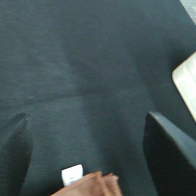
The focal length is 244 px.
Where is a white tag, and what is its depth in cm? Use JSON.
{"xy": [72, 174], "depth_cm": 32.9}
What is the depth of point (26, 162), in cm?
11.0
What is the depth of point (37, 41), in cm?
41.4
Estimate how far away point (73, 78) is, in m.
0.412
